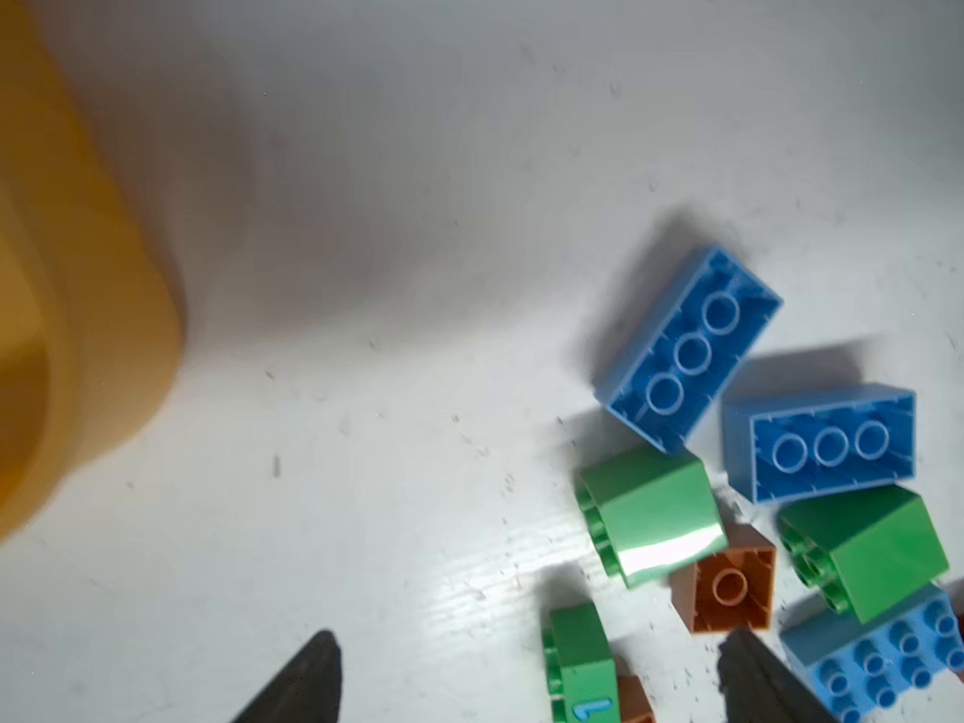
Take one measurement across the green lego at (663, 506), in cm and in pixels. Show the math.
Actual size ≈ 4.4 cm
Edge pixels: (591, 534), (711, 489)
Size in pixels = √((711 − 591)² + (534 − 489)²) = 128 px
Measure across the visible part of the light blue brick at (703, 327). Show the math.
Actual size ≈ 6.4 cm
Edge pixels: (632, 427), (745, 270)
Size in pixels = √((745 − 632)² + (427 − 270)²) = 193 px
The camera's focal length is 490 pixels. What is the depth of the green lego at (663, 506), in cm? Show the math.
Depth = focal length × actual size ÷ size in pixels = 490 × 4.4 ÷ 128 = 16.8 cm
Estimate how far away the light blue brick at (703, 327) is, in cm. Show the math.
Depth = focal length × actual size ÷ size in pixels = 490 × 6.4 ÷ 193 = 16.2 cm
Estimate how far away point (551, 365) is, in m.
0.19
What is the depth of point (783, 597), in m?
0.21
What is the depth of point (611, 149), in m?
0.18
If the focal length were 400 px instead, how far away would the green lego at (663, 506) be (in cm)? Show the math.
Depth = focal length × actual size ÷ size in pixels = 400 × 4.4 ÷ 128 = 13.8 cm
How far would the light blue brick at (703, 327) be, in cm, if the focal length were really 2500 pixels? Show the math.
Depth = focal length × actual size ÷ size in pixels = 2500 × 6.4 ÷ 193 = 82.9 cm
